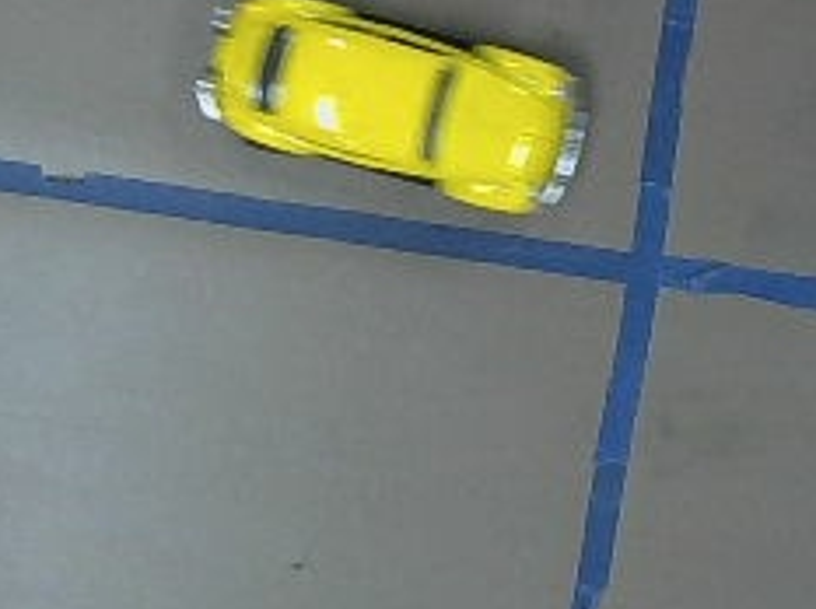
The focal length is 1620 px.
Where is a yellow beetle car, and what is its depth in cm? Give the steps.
Location: (313, 78)
Endpoints: (215, 52), (580, 152)
Size in pixels = √((580 − 215)² + (152 − 52)²) = 378 px
Real size ≈ 11.5 cm
Distance = focal length × real size ÷ size in pixels = 1620 × 11.5 ÷ 378 = 49.3 cm
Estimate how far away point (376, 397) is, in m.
0.514
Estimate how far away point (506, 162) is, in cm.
47.8
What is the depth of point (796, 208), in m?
0.506
